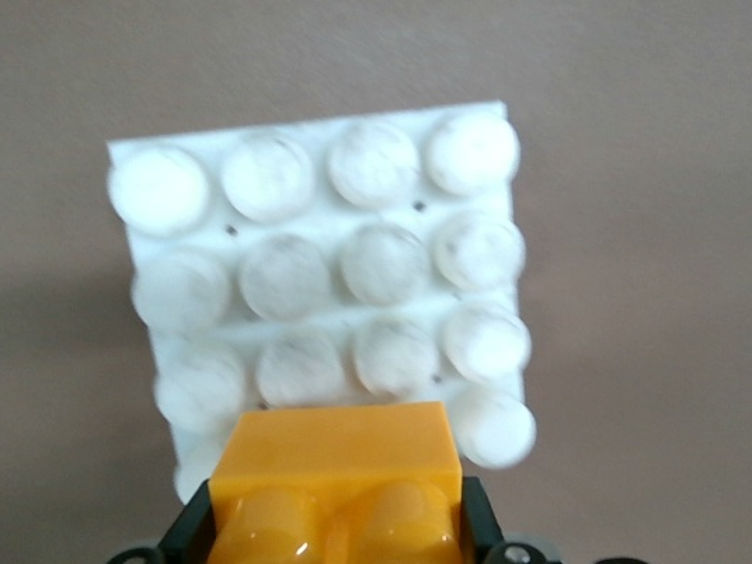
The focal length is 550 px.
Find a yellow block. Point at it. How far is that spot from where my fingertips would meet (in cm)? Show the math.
Where the fingertips would meet: at (343, 500), depth ≈ 16.4 cm
Yellow block: at (324, 493), depth ≈ 13.6 cm
Forward = object depth - fingertip depth = 13.6 - 16.4 = -2.8 cm
Right of the fingertips ≈ -0.3 cm
Down from the fingertips ≈ -1.3 cm
Straight-line distance = sqrt(forward^2 + right^2 + down^2) = sqrt((-2.8)^2 + (-0.3)^2 + (-1.3)^2) = 3.1 cm
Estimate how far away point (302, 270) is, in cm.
16.8
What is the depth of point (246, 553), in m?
0.120
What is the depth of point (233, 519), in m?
0.128
